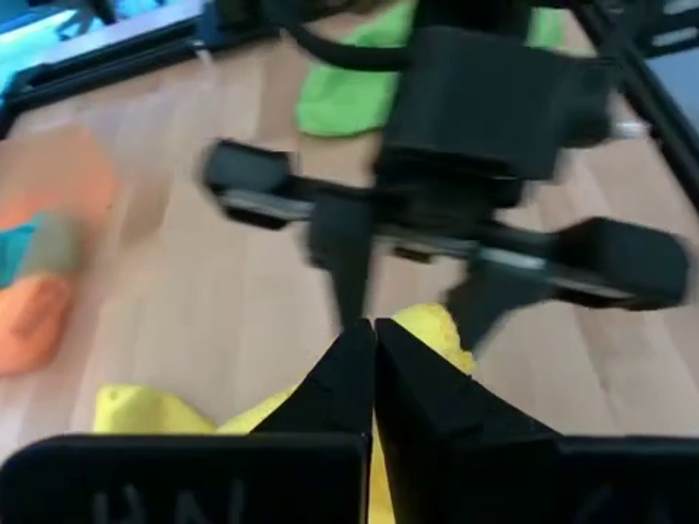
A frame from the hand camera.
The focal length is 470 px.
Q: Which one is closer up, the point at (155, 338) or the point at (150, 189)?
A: the point at (155, 338)
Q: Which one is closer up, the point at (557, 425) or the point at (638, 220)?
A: the point at (557, 425)
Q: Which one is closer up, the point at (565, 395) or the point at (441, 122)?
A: the point at (441, 122)
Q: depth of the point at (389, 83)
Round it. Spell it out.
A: forty-seven centimetres
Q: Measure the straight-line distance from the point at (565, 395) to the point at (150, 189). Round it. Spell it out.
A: forty-three centimetres
